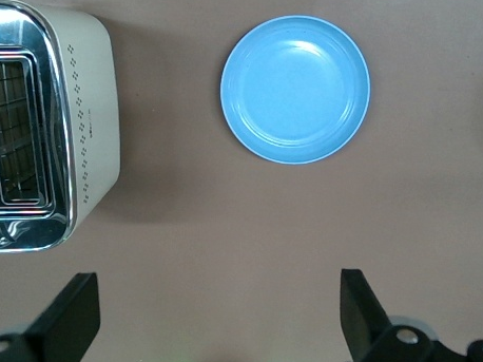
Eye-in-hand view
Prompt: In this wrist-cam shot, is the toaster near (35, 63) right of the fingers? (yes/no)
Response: no

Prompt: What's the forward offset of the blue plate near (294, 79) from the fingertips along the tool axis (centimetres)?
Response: 40.0 centimetres

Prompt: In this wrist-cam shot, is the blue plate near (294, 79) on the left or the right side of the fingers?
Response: right

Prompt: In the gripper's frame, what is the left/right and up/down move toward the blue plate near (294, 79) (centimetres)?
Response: right: 7.3 centimetres, up: 9.0 centimetres

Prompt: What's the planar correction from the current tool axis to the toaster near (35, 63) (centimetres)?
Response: left: 18.5 centimetres, up: 10.0 centimetres

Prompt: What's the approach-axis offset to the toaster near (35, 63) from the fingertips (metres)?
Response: 0.218 metres

